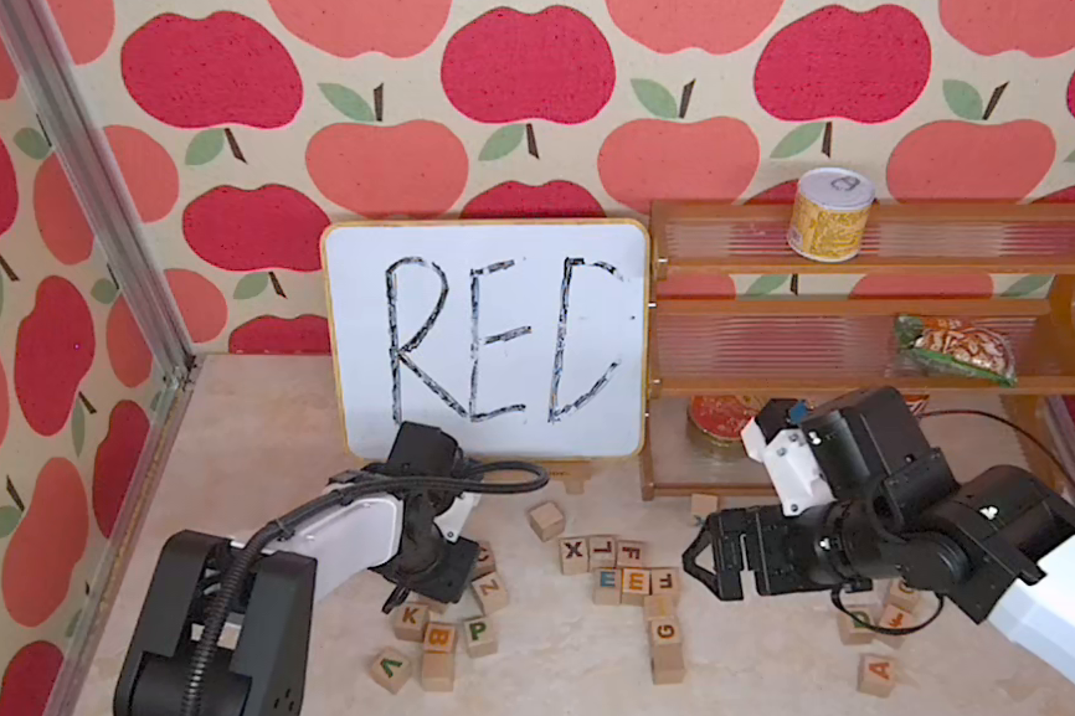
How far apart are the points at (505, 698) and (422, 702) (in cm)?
8.5
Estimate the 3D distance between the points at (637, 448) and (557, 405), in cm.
10.7
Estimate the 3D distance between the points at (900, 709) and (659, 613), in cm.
25.9
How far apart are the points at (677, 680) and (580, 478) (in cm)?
26.3
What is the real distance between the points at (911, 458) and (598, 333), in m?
0.480
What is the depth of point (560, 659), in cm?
95.5
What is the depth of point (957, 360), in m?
0.956
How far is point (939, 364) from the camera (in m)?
0.963
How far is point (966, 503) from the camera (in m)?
0.523
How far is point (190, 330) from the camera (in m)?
1.238
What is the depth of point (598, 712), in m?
0.917
